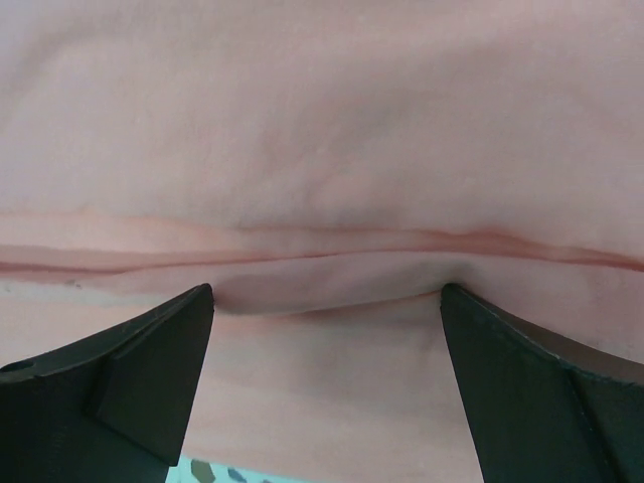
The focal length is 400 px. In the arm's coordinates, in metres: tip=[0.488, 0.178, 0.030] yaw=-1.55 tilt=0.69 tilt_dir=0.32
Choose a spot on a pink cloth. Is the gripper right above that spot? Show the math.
Pink cloth: pixel (329, 160)
Where the gripper would land: (328, 292)
Gap right in the image: about -0.001 m
Gap up in the image: about 0.050 m
Image right, in the arm's axes = (cos(yaw), sin(yaw)) = (cos(-1.55), sin(-1.55)) = (0.021, -1.000)
Image up, in the arm's axes = (-sin(yaw), cos(yaw)) = (1.000, 0.021)
Move = gap right * image right + gap up * image up = -0.001 * (0.021, -1.000) + 0.050 * (1.000, 0.021) = (0.050, 0.002) m
Target = tip + move = (0.488, 0.178) + (0.050, 0.002) = (0.538, 0.180) m
Distance to move = sqrt(0.050^2 + 0.002^2) = 0.050 m
Lined up (within 0.02 m)? 0.050 >= 0.02, so no
